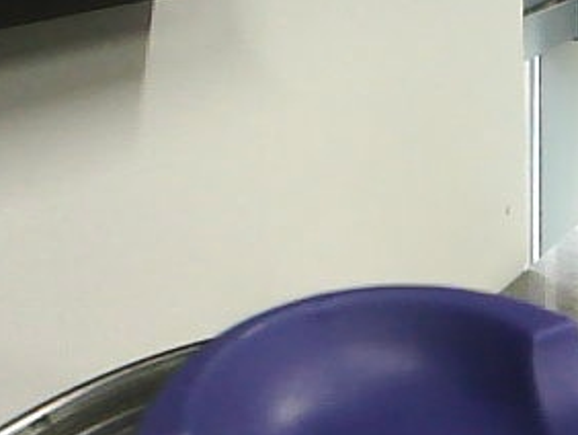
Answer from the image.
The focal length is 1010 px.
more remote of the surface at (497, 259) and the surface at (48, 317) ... surface at (497, 259)
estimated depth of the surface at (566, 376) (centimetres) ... 11.9
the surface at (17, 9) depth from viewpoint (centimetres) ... 34.7
